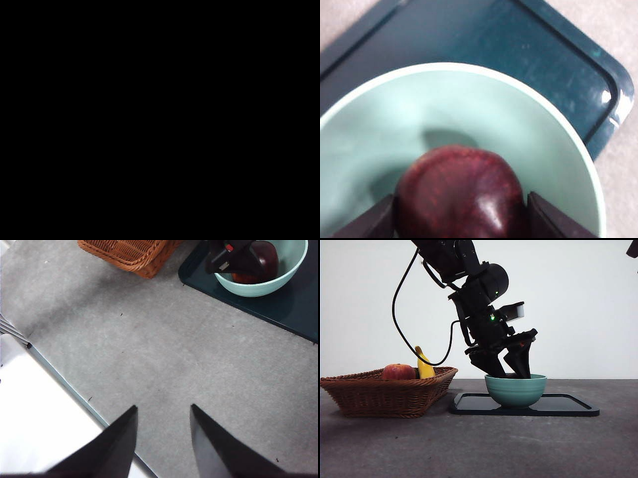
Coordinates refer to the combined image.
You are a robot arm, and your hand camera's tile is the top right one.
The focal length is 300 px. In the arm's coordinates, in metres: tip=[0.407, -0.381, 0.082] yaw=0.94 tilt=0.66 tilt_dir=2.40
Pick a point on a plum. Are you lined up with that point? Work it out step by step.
Plum: at (461, 225)
Going straight down, the gripper lands at: (465, 201)
Error right in the image ~ -0.003 m
Error up in the image ~ -0.010 m
Image right, in the arm's axes = (cos(yaw), sin(yaw)) = (cos(0.94), sin(0.94)) = (0.590, 0.808)
Image up, in the arm's axes = (-sin(yaw), cos(yaw)) = (-0.808, 0.590)
Move = error right * image right + error up * image up = -0.003 * (0.590, 0.808) + (-0.010) * (-0.808, 0.590) = (0.006, -0.008) m
Target = tip + move = (0.407, -0.381) + (0.006, -0.008) = (0.413, -0.389) m
Distance to move = sqrt(0.006**2 + (-0.008)**2) = 0.010 m
Lined up (within 0.02 m)? 0.010 < 0.02, so yes
